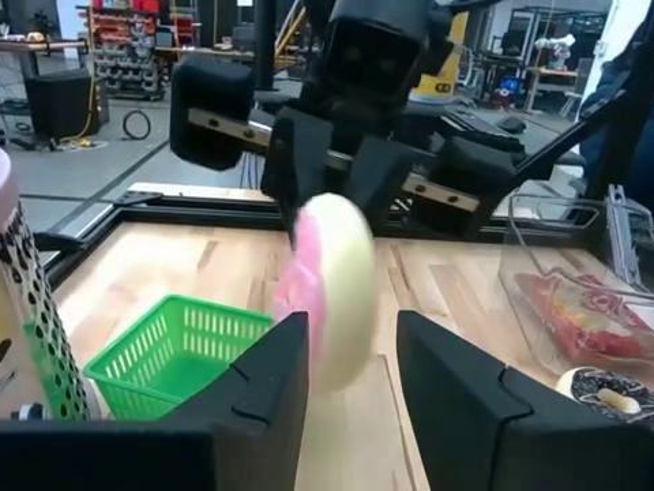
Operator: how far the surface at 226,340 from the surface at 6,232
Robot: approx. 0.21 m
Operator: how far the surface at 141,40 from the surface at 579,59
Robot: approx. 4.44 m
Operator: how far the surface at 438,248 from the surface at 126,30
Robot: approx. 4.93 m
Operator: Which lies at the greater depth: the surface at 41,89 or the surface at 126,30?
Robot: the surface at 126,30
Operator: camera to the surface at 141,40 distance pls
Robot: approx. 4.53 m
Operator: How far does the camera sit from the surface at 6,232?
Robot: approx. 0.20 m
